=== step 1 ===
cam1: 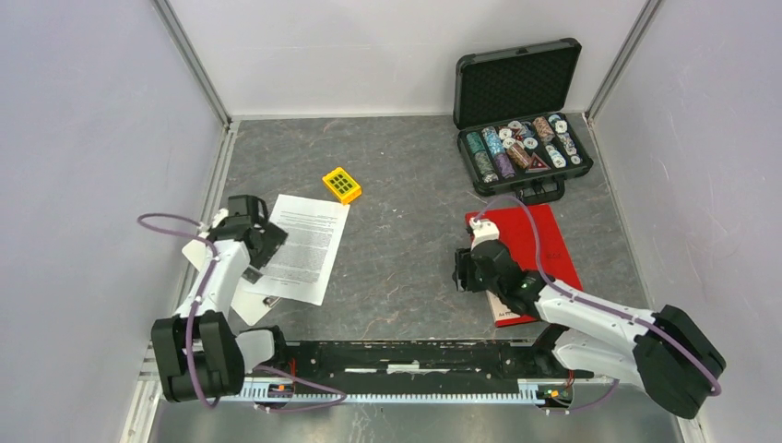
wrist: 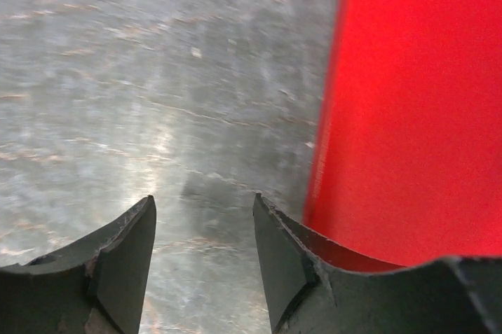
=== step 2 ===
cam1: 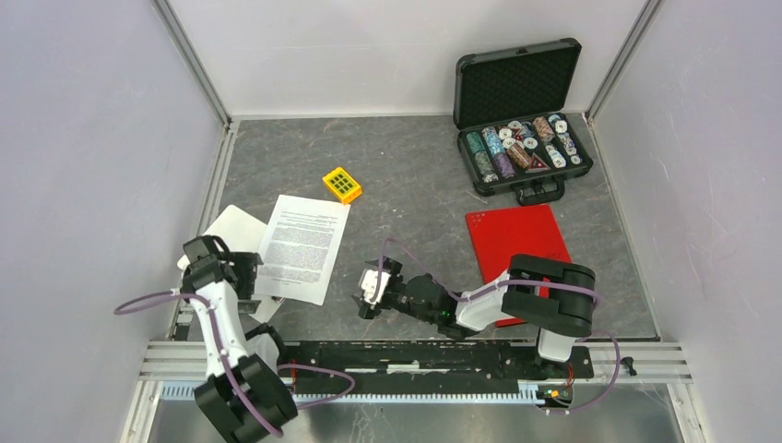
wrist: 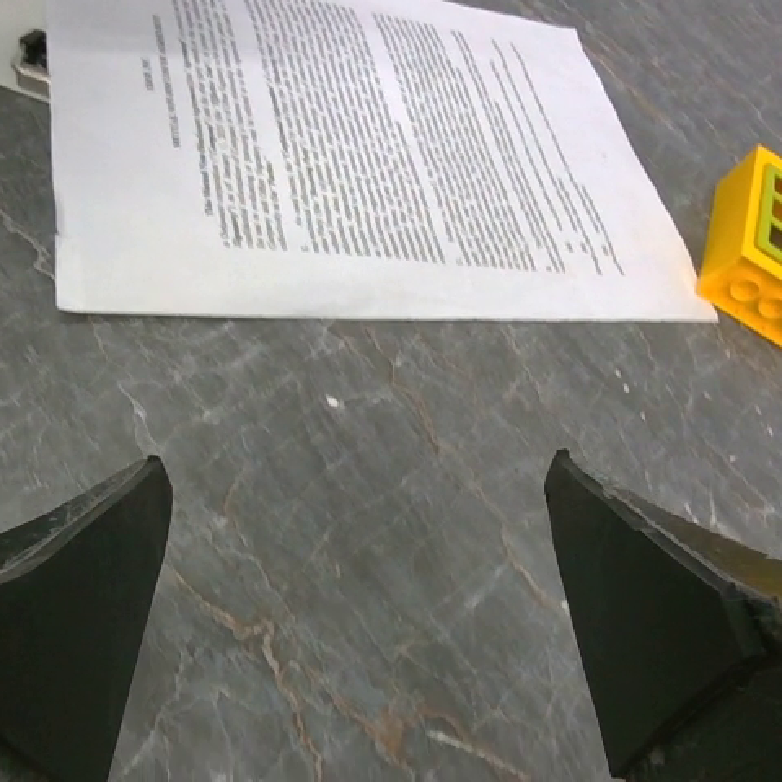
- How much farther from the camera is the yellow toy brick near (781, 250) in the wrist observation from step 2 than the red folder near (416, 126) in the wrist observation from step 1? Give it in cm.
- 18.0 centimetres
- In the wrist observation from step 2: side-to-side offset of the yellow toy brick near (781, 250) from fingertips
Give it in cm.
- right: 19.9 centimetres
